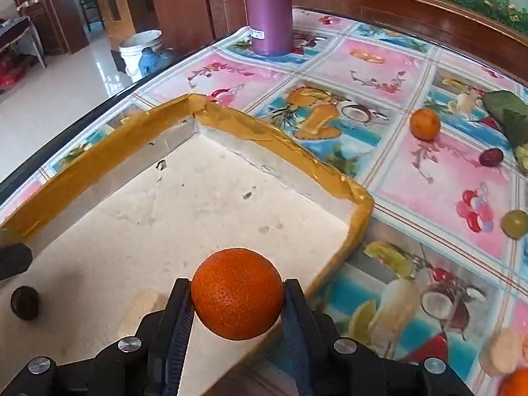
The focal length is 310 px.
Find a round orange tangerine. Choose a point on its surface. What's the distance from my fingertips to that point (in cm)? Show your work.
Where the fingertips would meet: pixel (235, 292), depth ≈ 12.9 cm
Round orange tangerine: pixel (238, 293), depth ≈ 9.7 cm
Forward = object depth - fingertip depth = 9.7 - 12.9 = -3.2 cm
Right of the fingertips ≈ 0.1 cm
Down from the fingertips ≈ -0.9 cm
Distance = √(forward² + right² + down²) = √((-3.2)² + 0.1² + (-0.9)²) = 3.3 cm
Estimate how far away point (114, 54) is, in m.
2.13
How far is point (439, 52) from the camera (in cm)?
33.8
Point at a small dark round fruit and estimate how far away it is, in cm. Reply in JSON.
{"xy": [25, 302], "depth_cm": 17.9}
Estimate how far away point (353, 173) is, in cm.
23.8
